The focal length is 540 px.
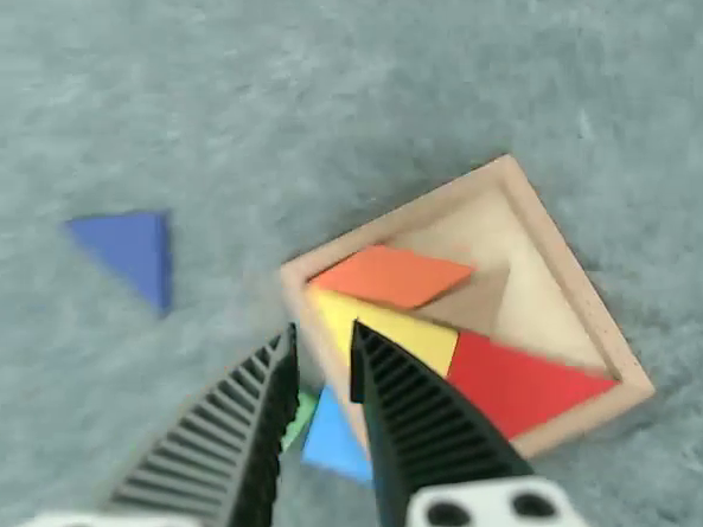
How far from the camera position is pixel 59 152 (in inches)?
9.93

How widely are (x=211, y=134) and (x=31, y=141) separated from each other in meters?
0.08

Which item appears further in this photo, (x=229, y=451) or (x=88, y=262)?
(x=88, y=262)

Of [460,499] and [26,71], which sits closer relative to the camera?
[460,499]

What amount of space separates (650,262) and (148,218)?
0.741 ft

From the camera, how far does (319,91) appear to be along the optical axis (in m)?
0.25

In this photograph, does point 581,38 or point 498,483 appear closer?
point 498,483

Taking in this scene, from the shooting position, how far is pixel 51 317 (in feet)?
0.77

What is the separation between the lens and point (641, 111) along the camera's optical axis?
0.25 m

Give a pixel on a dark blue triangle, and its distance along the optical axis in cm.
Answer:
[125,245], 23.7 cm

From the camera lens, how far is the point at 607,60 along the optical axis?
25.0 centimetres

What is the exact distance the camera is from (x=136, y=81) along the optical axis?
253 mm

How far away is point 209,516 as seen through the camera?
3.05 inches

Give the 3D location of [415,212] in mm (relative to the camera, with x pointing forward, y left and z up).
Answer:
(224, -27, 21)

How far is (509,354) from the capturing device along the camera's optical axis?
0.22 m

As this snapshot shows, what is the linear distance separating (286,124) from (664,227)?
0.589 ft

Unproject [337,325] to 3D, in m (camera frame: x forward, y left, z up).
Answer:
(0.218, 0.006, -0.025)

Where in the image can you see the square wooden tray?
(499,236)

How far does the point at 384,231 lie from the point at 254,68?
0.10 m
